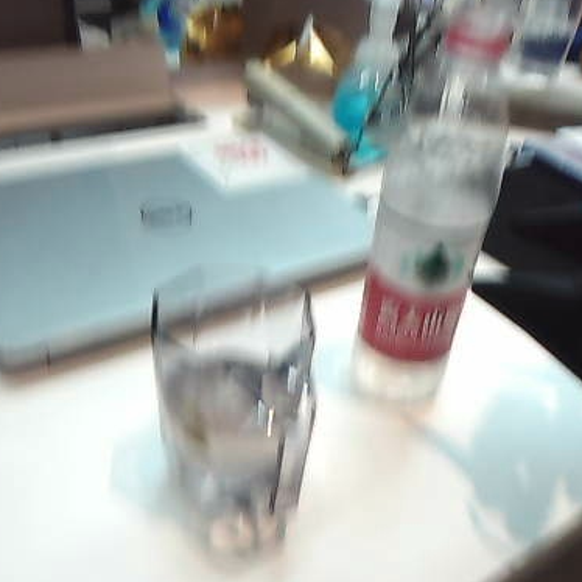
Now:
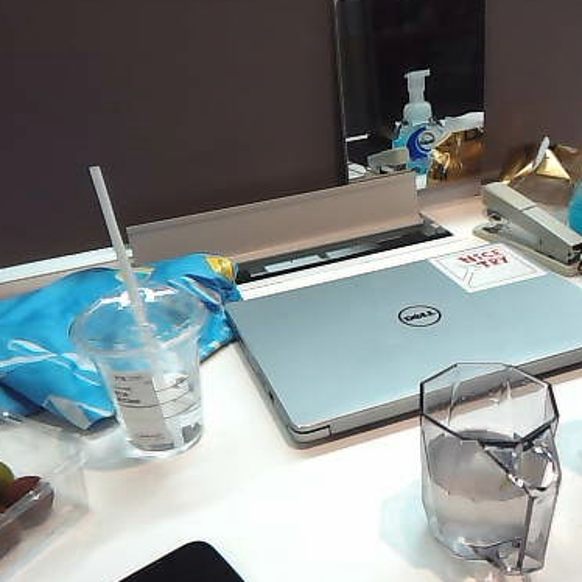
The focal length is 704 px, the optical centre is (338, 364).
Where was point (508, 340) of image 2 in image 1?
[267, 244]
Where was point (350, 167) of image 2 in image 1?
[84, 27]
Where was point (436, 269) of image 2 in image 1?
[188, 160]
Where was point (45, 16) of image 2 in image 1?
out of view
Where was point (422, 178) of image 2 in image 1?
[173, 51]
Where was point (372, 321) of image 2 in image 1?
[107, 217]
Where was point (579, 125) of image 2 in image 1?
[346, 10]
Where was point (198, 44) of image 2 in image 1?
out of view
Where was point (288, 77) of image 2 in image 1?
out of view
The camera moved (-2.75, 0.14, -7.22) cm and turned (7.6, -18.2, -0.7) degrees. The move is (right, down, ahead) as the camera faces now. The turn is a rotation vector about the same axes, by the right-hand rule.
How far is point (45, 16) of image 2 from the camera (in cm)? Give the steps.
In image 1: out of view, so can't triangulate
Depth ~ 69.4 cm
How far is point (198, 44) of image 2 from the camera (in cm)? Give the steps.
In image 1: out of view, so can't triangulate
Depth ~ 76.1 cm
